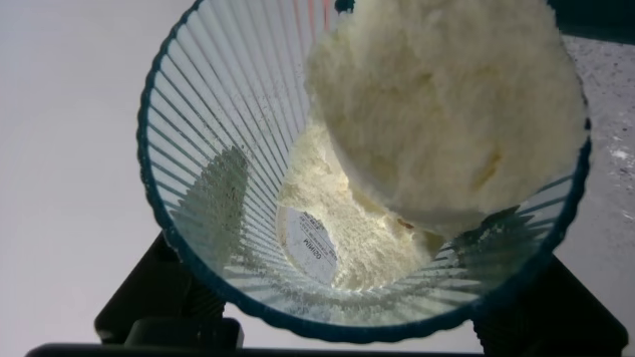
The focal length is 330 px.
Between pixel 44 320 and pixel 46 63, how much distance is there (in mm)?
364

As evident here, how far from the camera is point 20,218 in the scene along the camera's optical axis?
412 mm

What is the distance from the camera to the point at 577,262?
524 millimetres

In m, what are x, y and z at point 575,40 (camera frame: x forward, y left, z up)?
(0.215, -0.170, 0.091)

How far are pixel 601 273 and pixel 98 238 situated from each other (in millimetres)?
713

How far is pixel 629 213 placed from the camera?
1.016ft

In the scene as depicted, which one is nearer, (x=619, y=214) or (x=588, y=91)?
(x=588, y=91)

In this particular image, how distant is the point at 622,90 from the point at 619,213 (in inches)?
6.79

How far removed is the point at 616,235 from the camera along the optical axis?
360 mm

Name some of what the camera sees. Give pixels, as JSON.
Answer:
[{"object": "powder", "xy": [437, 108]}]

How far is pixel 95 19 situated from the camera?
1.096ft

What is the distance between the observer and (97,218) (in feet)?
1.352

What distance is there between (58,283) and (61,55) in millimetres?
307

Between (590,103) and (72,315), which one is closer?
(590,103)

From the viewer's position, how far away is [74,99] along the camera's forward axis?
356 millimetres

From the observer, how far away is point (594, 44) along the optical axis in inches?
8.12

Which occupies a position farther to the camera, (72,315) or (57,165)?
(72,315)

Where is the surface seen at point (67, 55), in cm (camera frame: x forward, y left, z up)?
(34.4, 27.2, 13.4)
